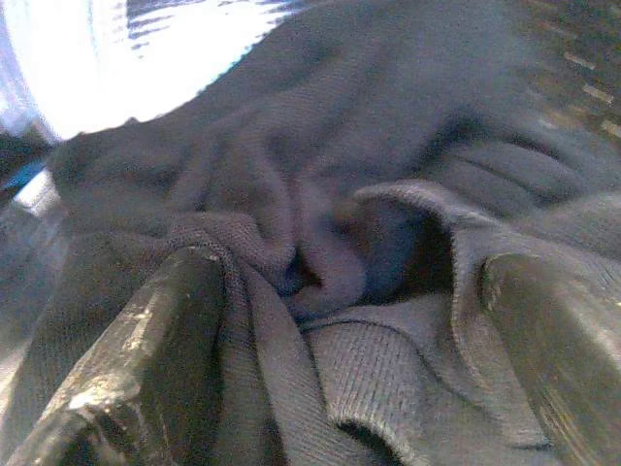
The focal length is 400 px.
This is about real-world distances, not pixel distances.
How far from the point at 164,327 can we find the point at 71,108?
45.3 centimetres

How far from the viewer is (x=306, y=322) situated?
0.098 meters

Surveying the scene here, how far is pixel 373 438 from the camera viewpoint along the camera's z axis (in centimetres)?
7.6

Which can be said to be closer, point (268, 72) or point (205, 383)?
point (205, 383)

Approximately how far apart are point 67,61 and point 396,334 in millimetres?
471

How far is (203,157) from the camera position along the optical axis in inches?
4.70

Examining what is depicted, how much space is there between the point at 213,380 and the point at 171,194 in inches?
2.27

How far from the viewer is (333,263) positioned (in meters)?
0.100

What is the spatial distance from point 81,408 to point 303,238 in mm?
63

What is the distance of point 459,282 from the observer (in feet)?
0.296

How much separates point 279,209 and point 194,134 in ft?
0.145

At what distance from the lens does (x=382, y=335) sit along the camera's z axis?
0.089 meters

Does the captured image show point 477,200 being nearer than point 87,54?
Yes

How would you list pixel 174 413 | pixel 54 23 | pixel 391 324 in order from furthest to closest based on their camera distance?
1. pixel 54 23
2. pixel 391 324
3. pixel 174 413

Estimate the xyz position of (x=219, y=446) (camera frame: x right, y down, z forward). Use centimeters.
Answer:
(-1.9, 4.4, 8.0)

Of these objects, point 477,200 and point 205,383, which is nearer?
point 205,383

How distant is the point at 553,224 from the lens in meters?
0.101

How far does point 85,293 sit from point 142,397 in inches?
2.00

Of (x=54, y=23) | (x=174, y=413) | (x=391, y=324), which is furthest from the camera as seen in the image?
(x=54, y=23)

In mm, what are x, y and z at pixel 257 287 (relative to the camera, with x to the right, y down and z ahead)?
(-14, 14, 96)

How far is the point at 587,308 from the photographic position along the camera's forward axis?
0.205 ft

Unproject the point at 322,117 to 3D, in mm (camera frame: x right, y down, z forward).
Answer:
(3, -32, 111)

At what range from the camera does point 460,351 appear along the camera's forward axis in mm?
90
